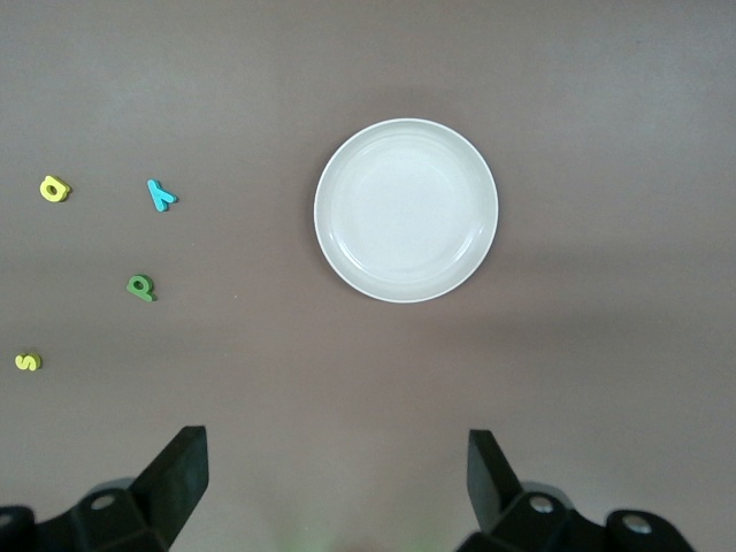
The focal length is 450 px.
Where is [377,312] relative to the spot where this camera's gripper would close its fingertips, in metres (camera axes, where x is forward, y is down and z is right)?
(0.371, -0.019, 0.019)

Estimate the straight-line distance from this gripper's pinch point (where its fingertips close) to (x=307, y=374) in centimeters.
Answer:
40.3

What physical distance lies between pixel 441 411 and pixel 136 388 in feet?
1.276

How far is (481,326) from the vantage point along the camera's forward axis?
0.539m

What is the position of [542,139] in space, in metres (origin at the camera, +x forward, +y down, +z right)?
(0.482, -0.150, 0.187)

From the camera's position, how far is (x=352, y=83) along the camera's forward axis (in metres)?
0.467

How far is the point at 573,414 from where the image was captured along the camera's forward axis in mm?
570

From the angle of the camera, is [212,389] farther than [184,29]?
Yes

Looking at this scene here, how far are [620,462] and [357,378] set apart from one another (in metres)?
0.372

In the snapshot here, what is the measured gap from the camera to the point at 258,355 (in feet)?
1.804

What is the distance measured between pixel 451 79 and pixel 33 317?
561mm

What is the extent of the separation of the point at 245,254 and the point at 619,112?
441 mm

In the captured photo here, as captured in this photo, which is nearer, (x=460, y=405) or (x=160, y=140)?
(x=160, y=140)

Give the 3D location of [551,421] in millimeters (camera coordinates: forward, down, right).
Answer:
(572, 186, 233)

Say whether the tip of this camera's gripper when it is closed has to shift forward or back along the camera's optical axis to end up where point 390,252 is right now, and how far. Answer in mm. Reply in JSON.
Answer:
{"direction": "forward", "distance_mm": 346}

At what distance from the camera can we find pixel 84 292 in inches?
20.74

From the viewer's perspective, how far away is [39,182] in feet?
1.614

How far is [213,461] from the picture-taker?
590 mm

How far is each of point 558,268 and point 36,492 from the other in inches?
29.33

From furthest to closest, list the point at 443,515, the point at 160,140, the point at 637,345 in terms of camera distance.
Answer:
the point at 443,515
the point at 637,345
the point at 160,140

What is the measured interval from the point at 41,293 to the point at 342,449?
41.5 cm

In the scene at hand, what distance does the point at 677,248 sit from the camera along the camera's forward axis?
51.4cm

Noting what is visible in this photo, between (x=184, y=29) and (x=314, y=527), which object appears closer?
(x=184, y=29)

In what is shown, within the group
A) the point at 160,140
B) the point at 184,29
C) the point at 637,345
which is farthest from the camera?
the point at 637,345

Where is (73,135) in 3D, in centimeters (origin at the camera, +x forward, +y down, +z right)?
(47.9, -15.5, -32.4)

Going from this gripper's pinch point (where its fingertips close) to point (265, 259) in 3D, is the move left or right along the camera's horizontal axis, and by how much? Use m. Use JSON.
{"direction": "left", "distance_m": 0.112}

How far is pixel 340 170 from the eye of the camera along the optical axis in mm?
477
